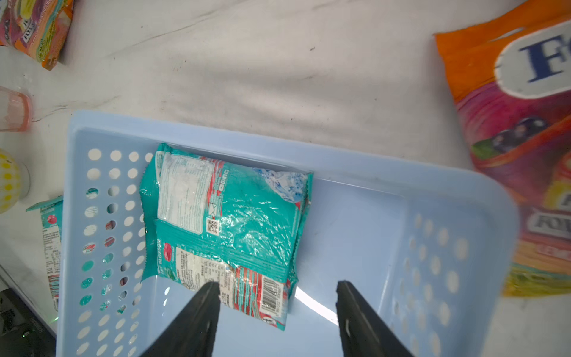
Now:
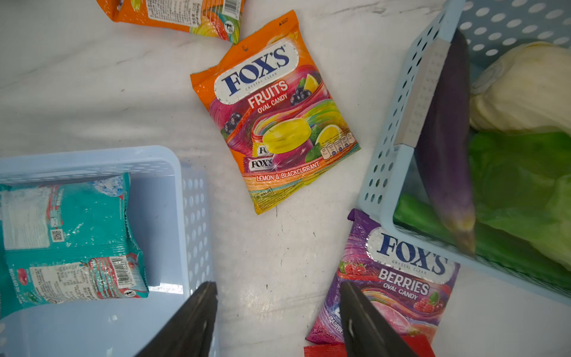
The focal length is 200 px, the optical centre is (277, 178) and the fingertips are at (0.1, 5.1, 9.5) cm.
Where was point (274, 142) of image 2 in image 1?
out of view
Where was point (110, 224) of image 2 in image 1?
[276, 237]
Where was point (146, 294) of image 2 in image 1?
[284, 326]
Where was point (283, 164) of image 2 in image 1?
out of view
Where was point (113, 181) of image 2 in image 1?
[288, 178]
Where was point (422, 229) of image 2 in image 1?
out of view
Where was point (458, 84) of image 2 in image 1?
out of view
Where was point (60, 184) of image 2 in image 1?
[223, 161]
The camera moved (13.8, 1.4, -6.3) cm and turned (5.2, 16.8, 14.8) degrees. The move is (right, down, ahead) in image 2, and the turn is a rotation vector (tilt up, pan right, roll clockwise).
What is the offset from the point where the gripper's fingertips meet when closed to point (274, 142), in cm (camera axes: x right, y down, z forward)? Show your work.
In image 1: out of view, so can't triangulate
Estimated depth ~ 21.5 cm
Right of the camera ~ -0.3 cm
Down from the camera ~ -3.7 cm
From the fingertips = (right, down, depth) - fingertips = (-0.3, -3.7, 21.5) - (0.1, 5.1, 9.5) = (-0.4, -8.8, 12.0) cm
If I closed now, would that point be between the fingertips? no
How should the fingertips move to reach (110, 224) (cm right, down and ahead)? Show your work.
In image 1: (276, 237)
Lens distortion: small
Corrected for the turn = (276, 237) rotated by (-5.2, -16.8, -14.8) degrees = (234, 266)
Shift in x = 234 - 110 = 124 px
Pixels from centre = 234 - 277 = -43 px
Depth = (focal length * move right - pixels from centre * move ahead) / shift = (200 * 13.8 - (-43) * (-6.3)) / 124 = (2760 - 270.9) / 124 = 2489.1 / 124 = 20.1 cm
Right of the camera ~ -16.8 cm
Down from the camera ~ 4.3 cm
From the fingertips = (right, down, depth) - fingertips = (-16.8, 4.3, 20.1) - (0.1, 5.1, 9.5) = (-16.9, -0.8, 10.6) cm
If I closed now, would that point be between the fingertips? no
